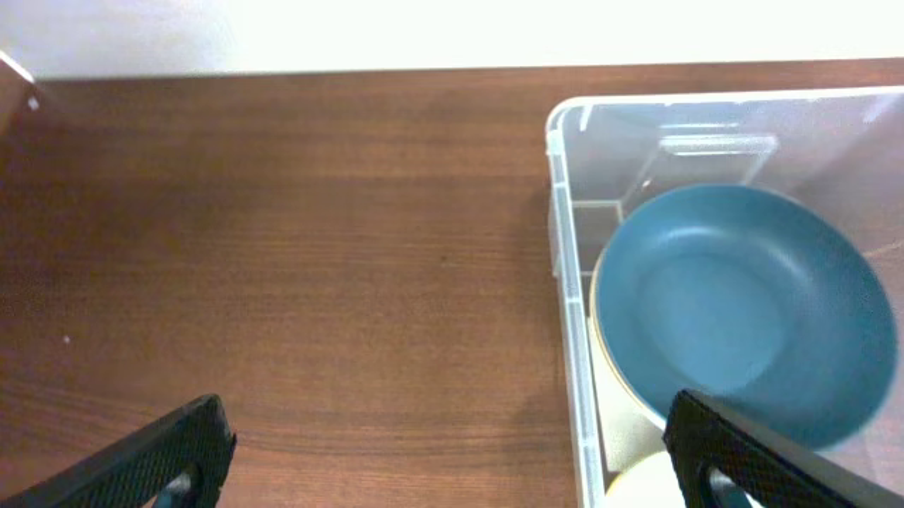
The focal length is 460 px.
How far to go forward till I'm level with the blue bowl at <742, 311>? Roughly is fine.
Roughly 25 cm.
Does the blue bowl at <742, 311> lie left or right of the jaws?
From what I can see, right.
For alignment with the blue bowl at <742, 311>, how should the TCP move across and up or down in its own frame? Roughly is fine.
The gripper should go 24 cm right and 13 cm down.
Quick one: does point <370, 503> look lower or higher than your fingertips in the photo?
Point <370, 503> is lower in the photo.
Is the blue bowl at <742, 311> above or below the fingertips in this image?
In the image, the blue bowl at <742, 311> is above the fingertips.
